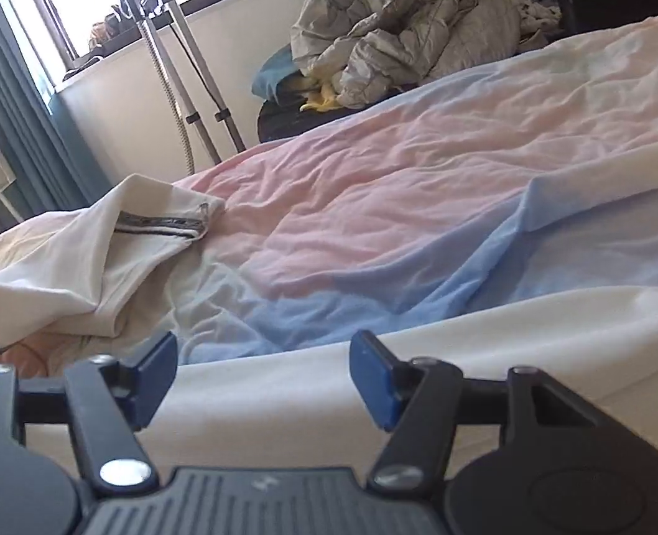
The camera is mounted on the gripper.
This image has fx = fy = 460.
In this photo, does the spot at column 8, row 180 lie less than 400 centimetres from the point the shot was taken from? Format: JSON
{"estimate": true}
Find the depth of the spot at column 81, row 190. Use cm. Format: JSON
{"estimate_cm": 171.5}
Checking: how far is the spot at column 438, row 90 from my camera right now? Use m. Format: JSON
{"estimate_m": 0.538}
